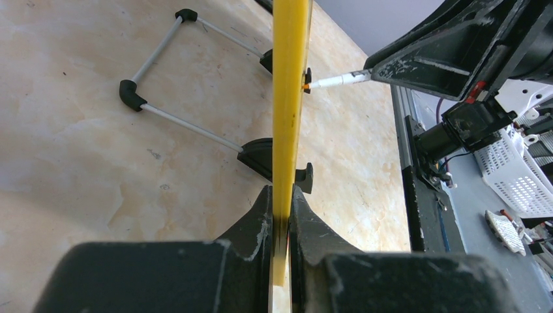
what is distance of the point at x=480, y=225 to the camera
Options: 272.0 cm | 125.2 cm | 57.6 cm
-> 57.6 cm
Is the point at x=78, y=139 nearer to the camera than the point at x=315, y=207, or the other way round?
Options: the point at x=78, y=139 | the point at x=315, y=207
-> the point at x=78, y=139
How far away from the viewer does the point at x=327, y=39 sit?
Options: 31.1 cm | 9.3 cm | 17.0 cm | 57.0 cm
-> 57.0 cm
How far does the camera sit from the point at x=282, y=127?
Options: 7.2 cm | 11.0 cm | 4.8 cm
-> 7.2 cm
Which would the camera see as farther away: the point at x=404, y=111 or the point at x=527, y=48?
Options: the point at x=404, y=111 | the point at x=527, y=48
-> the point at x=404, y=111
